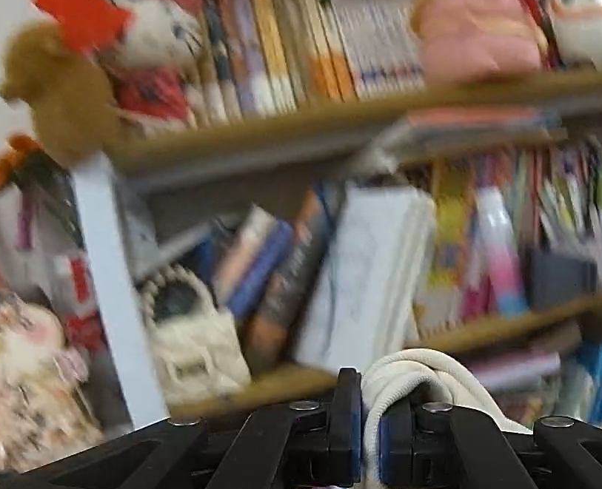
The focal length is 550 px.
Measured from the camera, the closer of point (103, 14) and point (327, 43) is point (103, 14).
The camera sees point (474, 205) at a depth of 69.4cm.
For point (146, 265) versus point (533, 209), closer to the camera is point (146, 265).
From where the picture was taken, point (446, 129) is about 61.6cm away.
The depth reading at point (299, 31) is 71.5cm.
